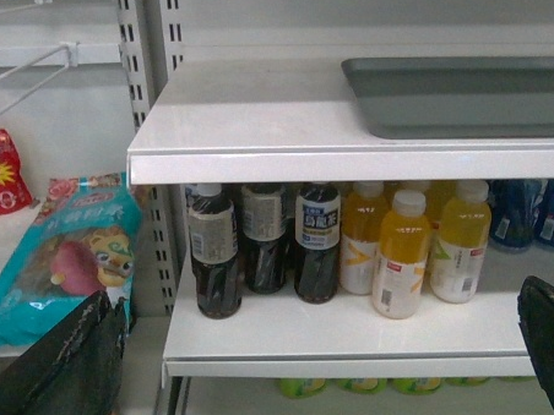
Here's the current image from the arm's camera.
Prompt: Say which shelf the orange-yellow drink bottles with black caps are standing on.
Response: The orange-yellow bottles have white caps, not black ones, and they stand on the shelf below the grey tray.

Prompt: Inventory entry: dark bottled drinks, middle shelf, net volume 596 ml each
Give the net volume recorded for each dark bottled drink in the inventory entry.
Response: 596 ml

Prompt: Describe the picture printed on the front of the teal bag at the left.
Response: a cartoon animal character

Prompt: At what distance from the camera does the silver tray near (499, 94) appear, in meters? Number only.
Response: 0.605

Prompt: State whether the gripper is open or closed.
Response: The gripper is open, with its fingers far apart at either side of the view.

